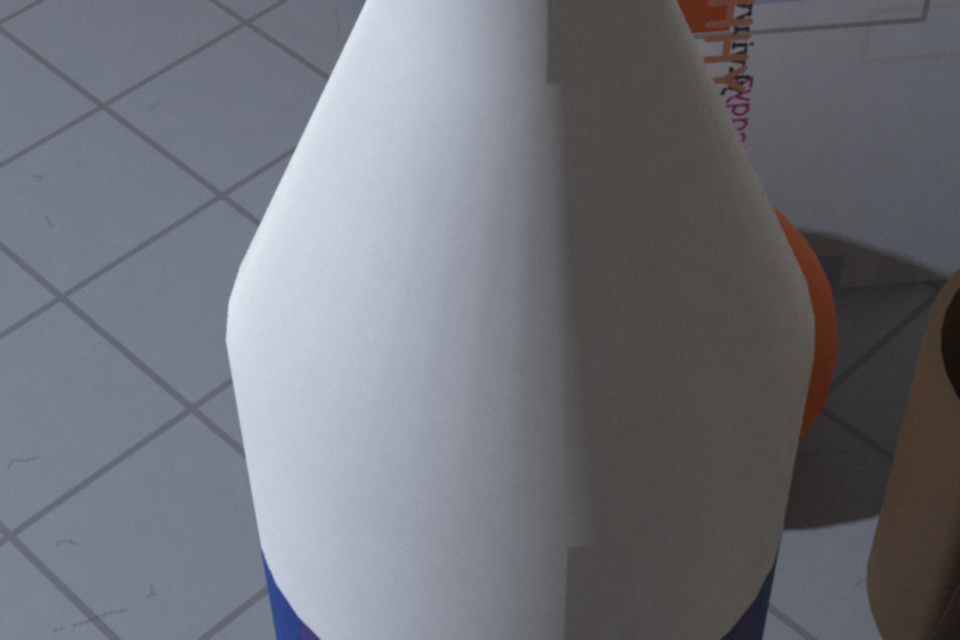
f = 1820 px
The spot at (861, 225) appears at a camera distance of 47.6 centimetres.
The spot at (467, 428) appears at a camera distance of 20.4 centimetres.
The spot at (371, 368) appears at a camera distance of 20.6 centimetres.
